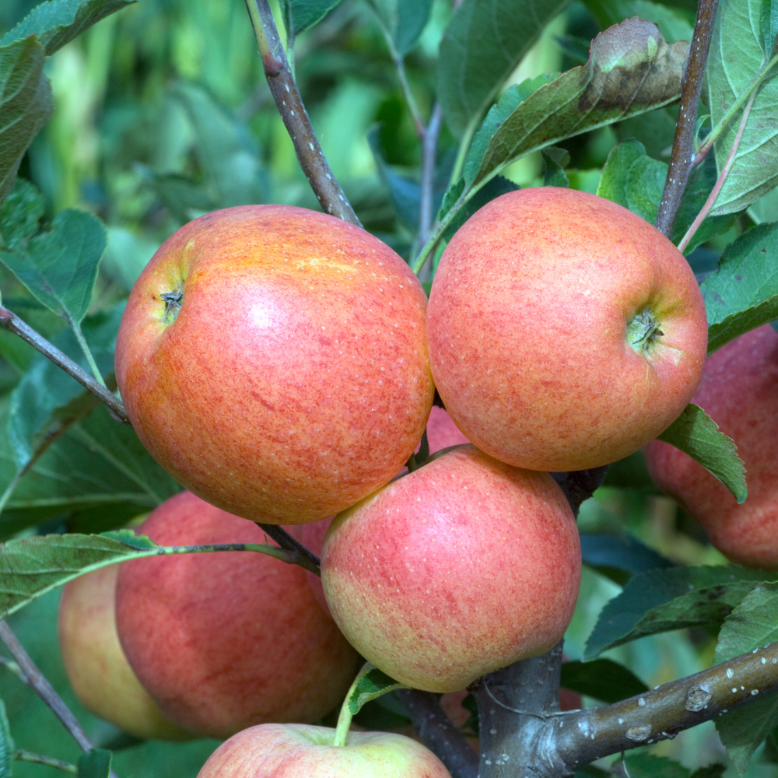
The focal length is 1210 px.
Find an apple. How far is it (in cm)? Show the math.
Pixel: (277, 362)
Edge pixels: (169, 238), (382, 483)
Apparent size = √((382 − 169)² + (483 − 238)²) = 325 px
Real size ≈ 7.6 cm
Distance = focal length × real size / apparent size = 1210 × 7.6 / 325 = 28.3 cm
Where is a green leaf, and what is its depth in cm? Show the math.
Pixel: (581, 96)
Edge pixels: (464, 165), (684, 42)
Apparent size = √((684 − 464)² + (165 − 42)²) = 252 px
Real size ≈ 6.3 cm
Distance = focal length × real size / apparent size = 1210 × 6.3 / 252 = 30.2 cm
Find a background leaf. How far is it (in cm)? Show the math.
Pixel: (671, 602)
Edge pixels: (589, 636), (777, 574)
Apparent size = √((777 − 589)² + (636 − 574)²) = 198 px
Real size ≈ 5.7 cm
Distance = focal length × real size / apparent size = 1210 × 5.7 / 198 = 34.8 cm
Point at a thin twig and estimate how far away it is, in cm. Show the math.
Pixel: (720, 178)
Edge pixels: (683, 250), (755, 89)
Apparent size = √((755 − 683)² + (250 − 89)²) = 176 px
Real size ≈ 4.6 cm
Distance = focal length × real size / apparent size = 1210 × 4.6 / 176 = 31.6 cm
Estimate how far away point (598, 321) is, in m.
0.268
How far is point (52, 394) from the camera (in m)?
0.417
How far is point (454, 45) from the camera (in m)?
0.431
